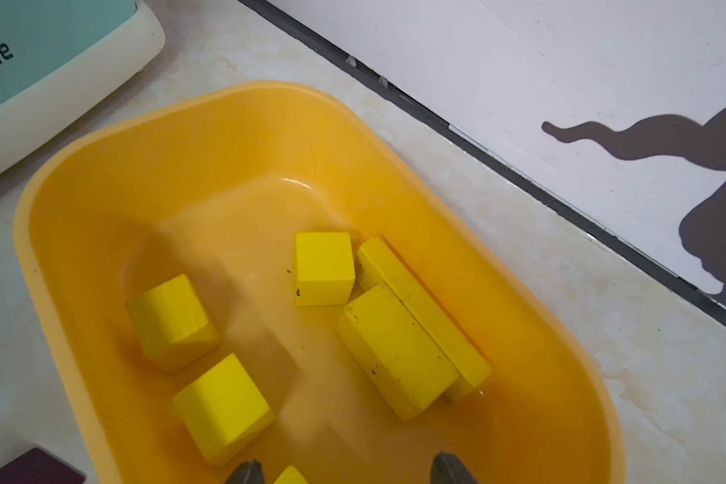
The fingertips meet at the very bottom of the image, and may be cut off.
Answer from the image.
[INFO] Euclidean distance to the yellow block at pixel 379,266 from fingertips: 11.3 cm.
